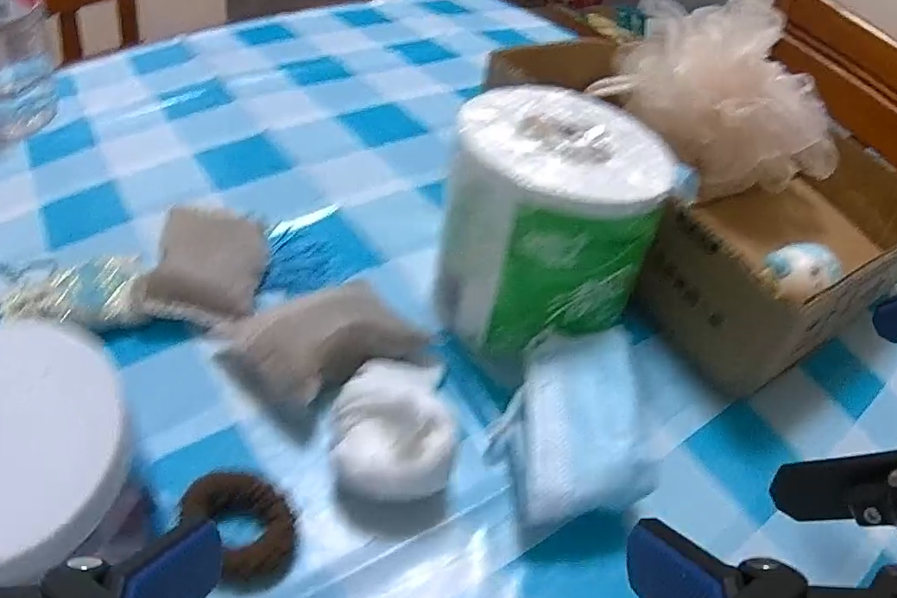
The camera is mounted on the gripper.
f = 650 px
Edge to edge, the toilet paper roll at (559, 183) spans 8.9 cm.
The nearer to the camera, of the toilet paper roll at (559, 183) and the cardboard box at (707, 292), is the toilet paper roll.
